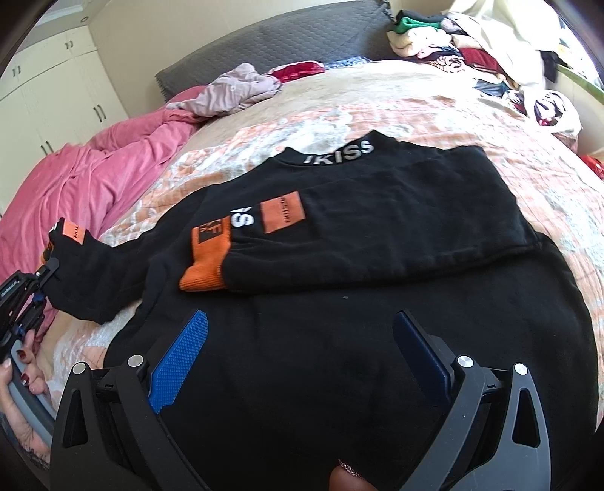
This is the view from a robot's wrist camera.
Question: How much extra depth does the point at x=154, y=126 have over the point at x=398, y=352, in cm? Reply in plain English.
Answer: The camera's distance to the point at x=154, y=126 is greater than its distance to the point at x=398, y=352 by 64.4 centimeters.

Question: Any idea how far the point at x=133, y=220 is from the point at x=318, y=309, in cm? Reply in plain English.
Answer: A string stretched from the point at x=133, y=220 to the point at x=318, y=309 would measure 40.0 centimeters.

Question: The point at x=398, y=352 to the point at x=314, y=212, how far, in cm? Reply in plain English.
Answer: Straight-line distance, the point at x=398, y=352 to the point at x=314, y=212: 14.7 centimeters.

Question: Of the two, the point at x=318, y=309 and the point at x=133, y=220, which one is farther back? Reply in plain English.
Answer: When the point at x=318, y=309 and the point at x=133, y=220 are compared by camera distance, the farther is the point at x=133, y=220.

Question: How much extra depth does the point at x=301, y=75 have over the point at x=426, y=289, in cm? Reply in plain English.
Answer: Taking the point at x=426, y=289 as the reference, the point at x=301, y=75 is farther away by 106.9 centimeters.

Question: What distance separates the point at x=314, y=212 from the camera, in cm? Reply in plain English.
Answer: Relative to the camera, the point at x=314, y=212 sits at a depth of 22.1 centimeters.

